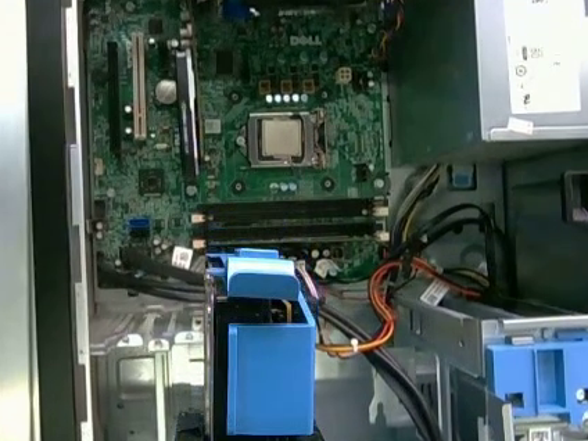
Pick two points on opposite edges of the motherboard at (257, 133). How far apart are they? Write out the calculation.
Actual size ≈ 24.5 cm
Edge pixels: (90, 133), (384, 133)
Size in pixels = 384 - 90 = 294 px
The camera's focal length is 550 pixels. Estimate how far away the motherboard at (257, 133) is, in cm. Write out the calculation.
Depth = focal length · actual size / size in pixels = 550 · 24.5 / 294 = 45.8 cm
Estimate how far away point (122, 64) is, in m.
0.449
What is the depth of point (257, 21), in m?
0.458
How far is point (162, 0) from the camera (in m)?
0.454
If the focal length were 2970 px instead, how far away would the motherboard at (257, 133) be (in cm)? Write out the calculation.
Depth = focal length · actual size / size in pixels = 2970 · 24.5 / 294 = 247.5 cm
